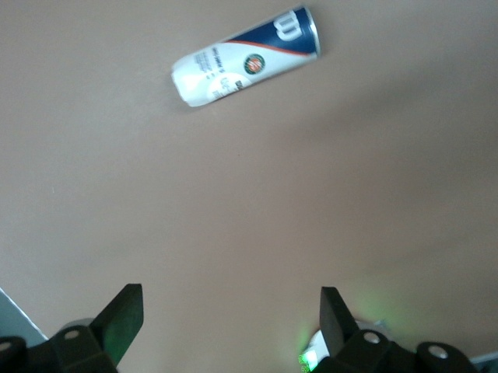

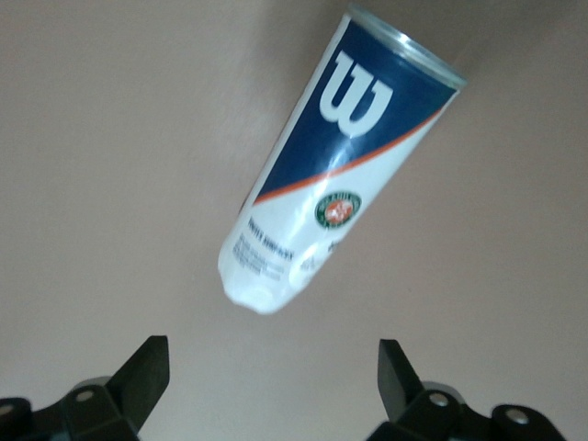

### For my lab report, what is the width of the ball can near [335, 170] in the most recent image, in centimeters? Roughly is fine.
Approx. 7 cm

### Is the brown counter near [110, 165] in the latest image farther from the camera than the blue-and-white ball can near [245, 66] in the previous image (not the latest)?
No

